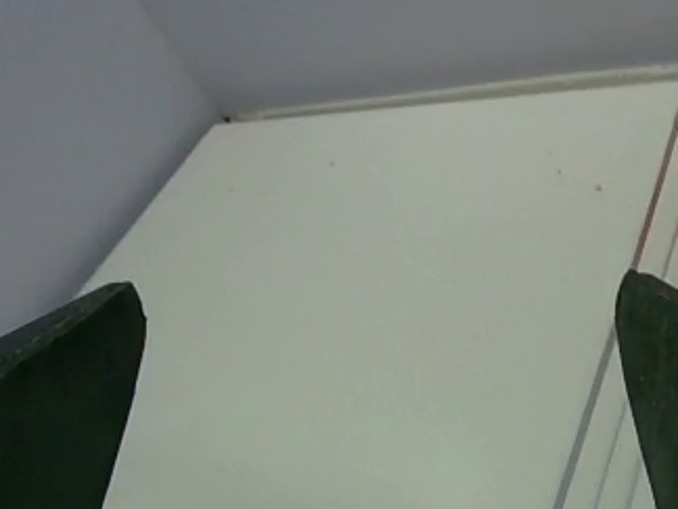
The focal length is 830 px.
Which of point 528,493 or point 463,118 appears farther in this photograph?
point 463,118

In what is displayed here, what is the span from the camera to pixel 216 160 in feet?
3.480

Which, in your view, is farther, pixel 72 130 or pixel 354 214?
pixel 72 130

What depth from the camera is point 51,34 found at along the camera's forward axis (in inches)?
37.83

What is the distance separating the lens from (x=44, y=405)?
115 millimetres

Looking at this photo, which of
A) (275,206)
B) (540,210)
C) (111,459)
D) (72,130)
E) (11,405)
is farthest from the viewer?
(72,130)

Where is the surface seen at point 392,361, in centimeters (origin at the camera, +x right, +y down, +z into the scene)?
(4.4, 8.5, 67.2)

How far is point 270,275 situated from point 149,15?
0.438 m

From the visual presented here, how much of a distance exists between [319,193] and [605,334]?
0.392 metres

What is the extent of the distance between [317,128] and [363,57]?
0.103 metres

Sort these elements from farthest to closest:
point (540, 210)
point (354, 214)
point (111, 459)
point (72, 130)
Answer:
point (72, 130), point (354, 214), point (540, 210), point (111, 459)

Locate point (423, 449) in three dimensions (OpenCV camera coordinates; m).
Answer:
(0.061, 0.137, 0.597)

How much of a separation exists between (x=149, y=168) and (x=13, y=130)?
0.184 metres

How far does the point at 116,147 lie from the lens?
3.387 ft

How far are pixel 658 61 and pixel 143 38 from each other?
2.071 ft

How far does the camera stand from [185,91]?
111.0cm

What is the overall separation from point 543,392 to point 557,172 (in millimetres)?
236

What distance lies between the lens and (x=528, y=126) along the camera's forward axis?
80.4 centimetres

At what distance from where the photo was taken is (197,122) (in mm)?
1128

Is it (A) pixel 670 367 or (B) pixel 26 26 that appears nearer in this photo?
(A) pixel 670 367

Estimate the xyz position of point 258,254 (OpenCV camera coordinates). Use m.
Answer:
(-0.081, -0.001, 0.866)

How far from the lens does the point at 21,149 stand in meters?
0.942

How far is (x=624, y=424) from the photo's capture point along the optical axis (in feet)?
1.744
